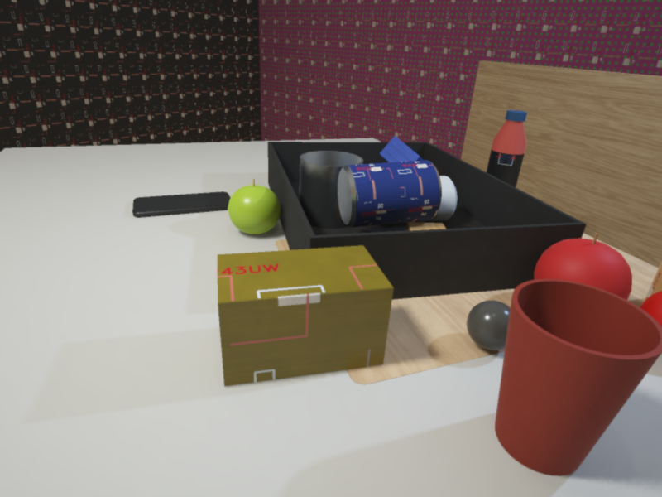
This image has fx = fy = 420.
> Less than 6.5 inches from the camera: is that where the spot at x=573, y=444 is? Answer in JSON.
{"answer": false}
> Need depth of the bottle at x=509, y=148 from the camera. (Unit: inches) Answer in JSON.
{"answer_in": 26.1}
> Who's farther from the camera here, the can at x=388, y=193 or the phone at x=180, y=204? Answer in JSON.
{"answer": "phone"}
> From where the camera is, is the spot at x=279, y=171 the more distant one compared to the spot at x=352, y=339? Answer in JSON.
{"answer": true}
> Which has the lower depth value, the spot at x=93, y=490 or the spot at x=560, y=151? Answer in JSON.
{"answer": "spot at x=93, y=490"}
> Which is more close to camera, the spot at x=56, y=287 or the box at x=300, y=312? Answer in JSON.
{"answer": "box at x=300, y=312"}
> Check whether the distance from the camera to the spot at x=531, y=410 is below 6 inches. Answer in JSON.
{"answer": false}
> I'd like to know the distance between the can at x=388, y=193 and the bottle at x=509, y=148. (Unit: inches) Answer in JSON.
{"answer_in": 11.9}
